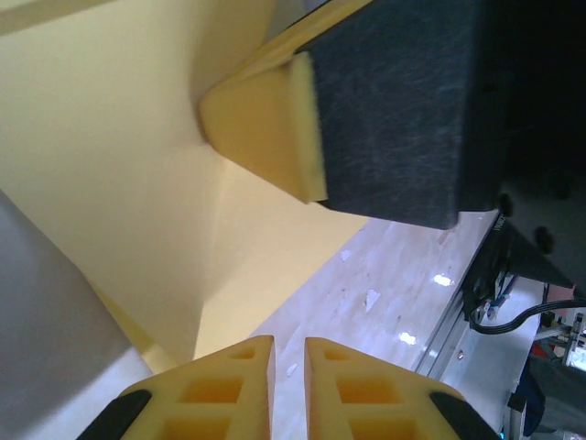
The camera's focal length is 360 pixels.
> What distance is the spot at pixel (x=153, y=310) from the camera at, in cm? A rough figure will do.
Roughly 10 centimeters.
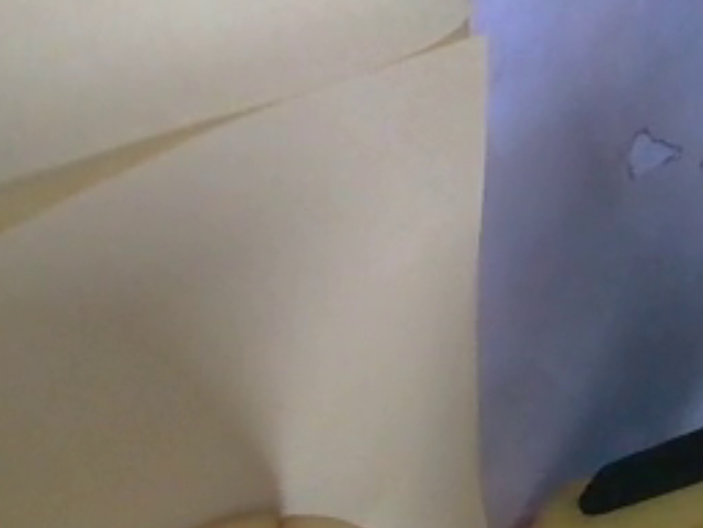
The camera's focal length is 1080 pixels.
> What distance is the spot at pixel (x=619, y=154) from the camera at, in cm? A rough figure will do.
Roughly 12 centimeters.
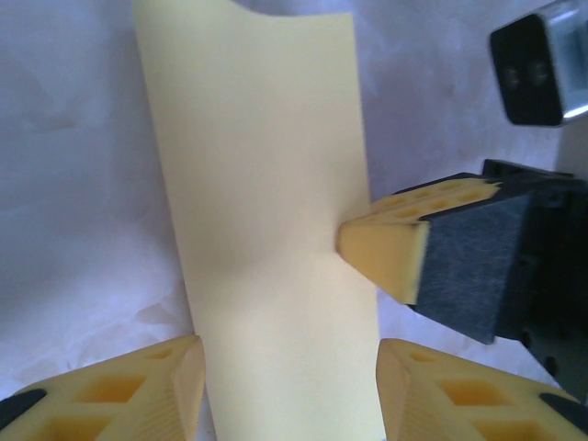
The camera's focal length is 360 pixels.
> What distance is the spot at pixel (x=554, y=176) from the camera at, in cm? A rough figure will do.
Roughly 13 centimeters.
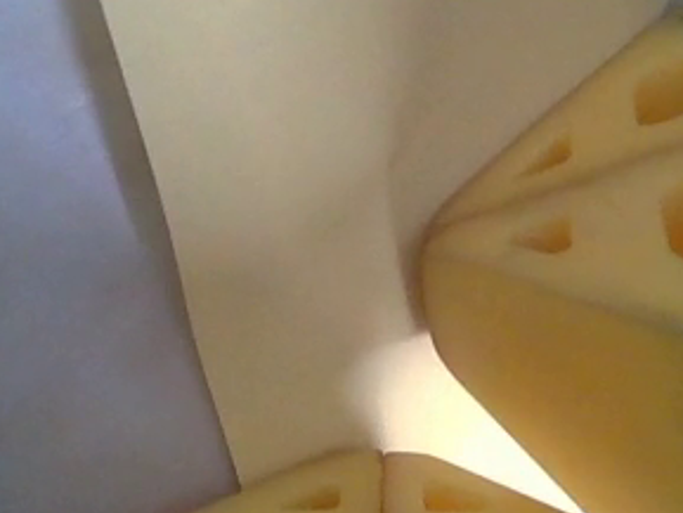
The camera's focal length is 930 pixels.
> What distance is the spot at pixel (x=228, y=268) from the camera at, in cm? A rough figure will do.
Roughly 8 centimeters.
